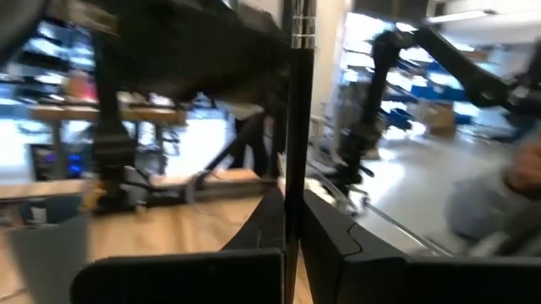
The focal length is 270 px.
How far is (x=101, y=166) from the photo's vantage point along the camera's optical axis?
515 millimetres

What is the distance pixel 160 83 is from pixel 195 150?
10.928ft

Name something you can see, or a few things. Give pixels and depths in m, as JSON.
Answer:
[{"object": "thin dark paintbrush", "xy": [293, 127], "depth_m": 0.084}]

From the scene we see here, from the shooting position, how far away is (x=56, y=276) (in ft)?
1.016

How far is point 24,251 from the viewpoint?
287 mm

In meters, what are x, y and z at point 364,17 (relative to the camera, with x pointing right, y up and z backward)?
(1.620, 2.408, -4.764)

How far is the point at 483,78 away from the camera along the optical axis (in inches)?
20.50

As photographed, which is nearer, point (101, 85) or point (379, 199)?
point (101, 85)

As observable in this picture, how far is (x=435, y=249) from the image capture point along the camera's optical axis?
1.953 meters

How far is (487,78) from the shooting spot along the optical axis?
0.520 meters

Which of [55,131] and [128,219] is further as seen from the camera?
[55,131]

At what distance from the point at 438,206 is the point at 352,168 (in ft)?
7.749

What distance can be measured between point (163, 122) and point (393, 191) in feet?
7.838

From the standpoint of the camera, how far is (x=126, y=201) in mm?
558

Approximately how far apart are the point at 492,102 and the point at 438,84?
17.315 ft

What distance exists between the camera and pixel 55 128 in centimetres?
154.7

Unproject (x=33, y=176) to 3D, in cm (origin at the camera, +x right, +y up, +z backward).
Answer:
(-173.2, -15.6, -196.3)

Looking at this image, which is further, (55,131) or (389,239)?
(389,239)
